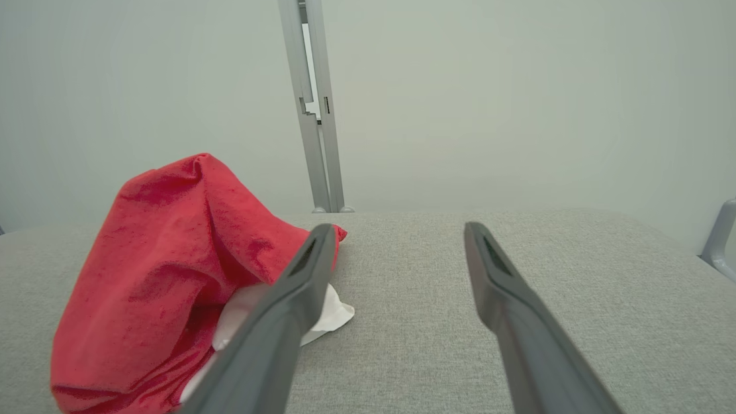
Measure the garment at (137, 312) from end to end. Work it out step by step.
True span ~ 17.8 cm
Edge pixels: (61, 409), (239, 182)
Span in the image = sqrt((239 - 61)**2 + (409 - 182)**2) = 288 px
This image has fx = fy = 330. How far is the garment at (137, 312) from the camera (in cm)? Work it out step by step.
Distance from the camera = focal length * true span / span in the image = 330 * 17.8 / 288 = 20.4 cm
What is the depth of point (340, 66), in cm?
66.9
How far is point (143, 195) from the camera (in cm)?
21.5
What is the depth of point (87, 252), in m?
0.414
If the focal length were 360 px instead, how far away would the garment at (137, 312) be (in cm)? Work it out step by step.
Distance from the camera = focal length * true span / span in the image = 360 * 17.8 / 288 = 22.2 cm
